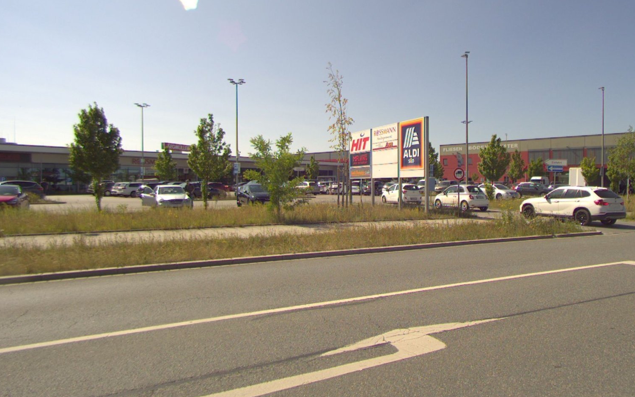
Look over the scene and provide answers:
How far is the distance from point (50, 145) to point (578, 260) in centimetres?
6732

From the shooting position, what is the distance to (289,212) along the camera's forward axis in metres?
15.7

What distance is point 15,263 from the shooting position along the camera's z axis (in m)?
8.06

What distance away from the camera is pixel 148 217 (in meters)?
14.1

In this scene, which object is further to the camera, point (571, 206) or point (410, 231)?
point (571, 206)

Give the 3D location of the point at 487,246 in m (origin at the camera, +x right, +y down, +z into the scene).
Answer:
(4.19, 1.14, 9.97)

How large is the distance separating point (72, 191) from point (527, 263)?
210 feet

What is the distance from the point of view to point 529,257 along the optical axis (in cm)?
831

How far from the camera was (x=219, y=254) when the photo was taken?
897cm

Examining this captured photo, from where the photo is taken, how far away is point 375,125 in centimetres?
2339

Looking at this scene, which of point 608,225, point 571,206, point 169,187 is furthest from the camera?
point 169,187

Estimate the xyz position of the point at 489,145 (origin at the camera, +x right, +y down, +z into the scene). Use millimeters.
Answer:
(12773, -3732, 29784)

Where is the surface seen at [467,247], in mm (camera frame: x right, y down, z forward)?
(3621, 1141, 9815)

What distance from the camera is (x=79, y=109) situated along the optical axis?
19.0 m

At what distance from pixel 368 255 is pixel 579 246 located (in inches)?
212

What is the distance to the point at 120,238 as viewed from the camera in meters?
10.3

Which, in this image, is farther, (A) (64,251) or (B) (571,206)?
(B) (571,206)

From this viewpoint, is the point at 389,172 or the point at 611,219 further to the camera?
the point at 389,172

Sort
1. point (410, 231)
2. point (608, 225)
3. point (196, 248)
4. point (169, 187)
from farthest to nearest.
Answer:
point (169, 187)
point (608, 225)
point (410, 231)
point (196, 248)

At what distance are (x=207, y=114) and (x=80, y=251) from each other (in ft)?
45.6

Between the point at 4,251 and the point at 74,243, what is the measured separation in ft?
4.37

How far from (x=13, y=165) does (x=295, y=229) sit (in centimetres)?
6430

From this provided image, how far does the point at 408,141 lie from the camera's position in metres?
20.5
